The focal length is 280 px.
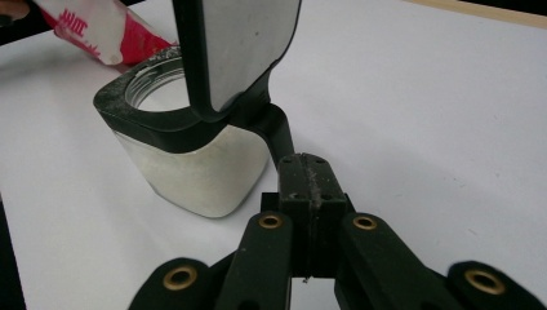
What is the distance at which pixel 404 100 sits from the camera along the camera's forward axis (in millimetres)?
247

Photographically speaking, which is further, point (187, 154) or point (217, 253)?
point (217, 253)

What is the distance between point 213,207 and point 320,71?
18.9 cm

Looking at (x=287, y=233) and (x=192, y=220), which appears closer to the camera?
(x=287, y=233)

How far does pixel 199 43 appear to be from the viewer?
0.077 metres

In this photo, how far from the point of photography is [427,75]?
0.268 meters

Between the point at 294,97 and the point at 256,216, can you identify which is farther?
the point at 294,97

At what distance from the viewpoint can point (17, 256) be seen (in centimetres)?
18.3

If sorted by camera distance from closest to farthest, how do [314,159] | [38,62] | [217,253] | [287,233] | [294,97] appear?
[287,233] < [314,159] < [217,253] < [294,97] < [38,62]

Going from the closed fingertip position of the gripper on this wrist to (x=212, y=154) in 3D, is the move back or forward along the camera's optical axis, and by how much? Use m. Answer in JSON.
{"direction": "forward", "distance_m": 0.032}

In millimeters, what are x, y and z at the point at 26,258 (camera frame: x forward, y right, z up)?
(182, -161, -68)

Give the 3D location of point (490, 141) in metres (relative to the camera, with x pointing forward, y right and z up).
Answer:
(0.205, 0.161, 0.010)

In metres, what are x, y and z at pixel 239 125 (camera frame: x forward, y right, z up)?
(0.137, -0.016, 0.014)

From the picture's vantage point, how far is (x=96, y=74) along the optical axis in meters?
0.342

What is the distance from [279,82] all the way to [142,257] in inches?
7.78

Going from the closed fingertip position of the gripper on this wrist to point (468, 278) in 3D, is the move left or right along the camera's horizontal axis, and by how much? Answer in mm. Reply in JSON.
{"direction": "right", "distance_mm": 28}

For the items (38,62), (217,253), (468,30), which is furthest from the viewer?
(38,62)

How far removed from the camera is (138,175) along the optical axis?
0.220m

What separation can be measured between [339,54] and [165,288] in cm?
30.5

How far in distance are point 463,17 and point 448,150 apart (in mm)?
235

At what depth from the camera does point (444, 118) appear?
0.227 m

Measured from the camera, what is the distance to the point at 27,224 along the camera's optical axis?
0.200m

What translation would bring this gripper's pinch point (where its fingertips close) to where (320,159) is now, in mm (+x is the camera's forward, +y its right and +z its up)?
(-7, 9, 5)

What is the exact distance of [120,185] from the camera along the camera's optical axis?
21.4cm

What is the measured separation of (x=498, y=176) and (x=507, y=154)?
0.079 feet

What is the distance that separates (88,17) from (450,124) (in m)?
0.366

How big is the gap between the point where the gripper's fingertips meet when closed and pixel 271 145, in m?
0.029
